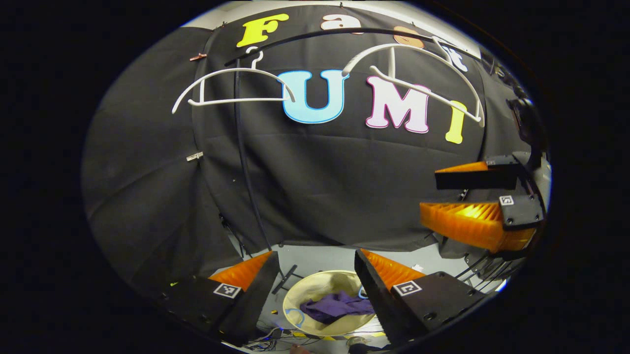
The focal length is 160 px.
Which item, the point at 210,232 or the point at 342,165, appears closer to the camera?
the point at 342,165

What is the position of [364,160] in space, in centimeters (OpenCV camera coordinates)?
(22.5, -9.2, 66.6)

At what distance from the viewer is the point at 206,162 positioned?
73.0 cm

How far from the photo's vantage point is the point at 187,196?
2.083 ft

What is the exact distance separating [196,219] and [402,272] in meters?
0.990

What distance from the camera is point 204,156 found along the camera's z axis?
709 millimetres

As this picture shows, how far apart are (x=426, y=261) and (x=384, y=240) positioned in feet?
1.317

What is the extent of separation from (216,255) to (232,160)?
2.619 ft

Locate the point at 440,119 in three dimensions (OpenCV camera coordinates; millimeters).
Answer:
(605, -321, 516)

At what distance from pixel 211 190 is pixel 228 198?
0.127 meters

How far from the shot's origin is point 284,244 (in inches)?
41.01

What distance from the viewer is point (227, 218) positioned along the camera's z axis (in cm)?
94.2

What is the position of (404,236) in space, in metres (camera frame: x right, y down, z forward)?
(0.604, 0.434, 0.857)

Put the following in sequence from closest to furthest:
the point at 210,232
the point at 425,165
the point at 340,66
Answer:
the point at 340,66 → the point at 425,165 → the point at 210,232

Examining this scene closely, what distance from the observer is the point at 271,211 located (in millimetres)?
889

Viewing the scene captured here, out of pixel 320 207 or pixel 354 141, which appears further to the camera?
pixel 320 207

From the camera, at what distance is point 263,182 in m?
0.796

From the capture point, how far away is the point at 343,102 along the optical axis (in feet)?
1.884

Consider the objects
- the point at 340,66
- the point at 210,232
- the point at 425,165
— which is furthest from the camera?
the point at 210,232

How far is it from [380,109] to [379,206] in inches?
21.52

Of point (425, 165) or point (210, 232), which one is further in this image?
point (210, 232)

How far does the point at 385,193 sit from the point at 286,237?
0.708 meters

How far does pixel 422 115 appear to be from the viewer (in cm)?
53.7
